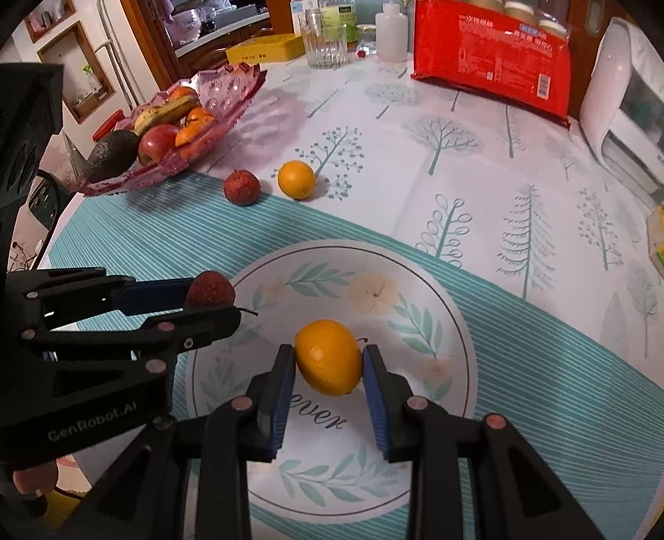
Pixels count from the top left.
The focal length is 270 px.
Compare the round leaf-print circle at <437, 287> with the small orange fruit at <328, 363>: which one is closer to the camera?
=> the small orange fruit
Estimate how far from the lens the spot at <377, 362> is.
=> 10.2 cm
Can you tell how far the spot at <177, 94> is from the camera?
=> 28.2 cm
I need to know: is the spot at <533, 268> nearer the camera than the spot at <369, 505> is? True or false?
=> false
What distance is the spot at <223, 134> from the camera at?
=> 23.7 cm
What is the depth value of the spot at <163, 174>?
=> 21.3 cm
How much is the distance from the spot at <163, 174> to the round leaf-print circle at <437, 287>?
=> 26.5 cm
